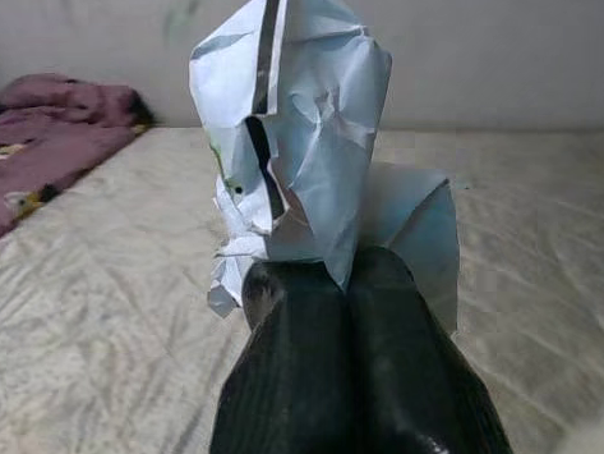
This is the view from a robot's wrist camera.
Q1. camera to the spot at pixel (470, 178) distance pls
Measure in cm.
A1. 102.5

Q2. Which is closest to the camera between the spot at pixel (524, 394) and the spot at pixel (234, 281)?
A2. spot at pixel (234, 281)

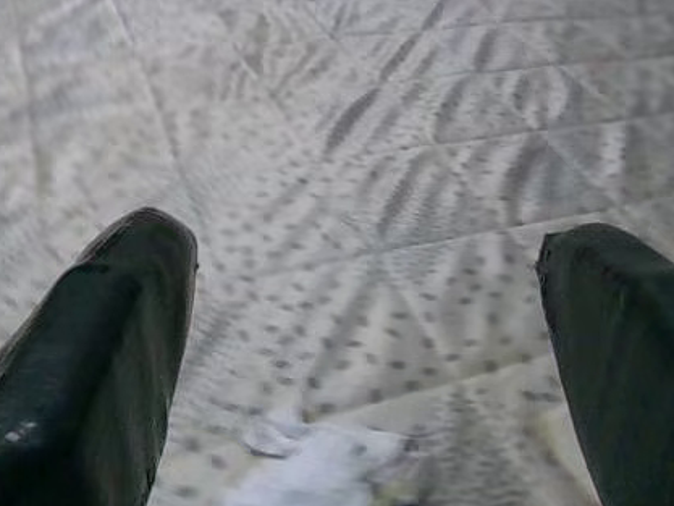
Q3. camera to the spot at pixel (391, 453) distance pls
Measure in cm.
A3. 27.2

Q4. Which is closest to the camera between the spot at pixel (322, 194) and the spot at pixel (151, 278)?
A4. spot at pixel (151, 278)

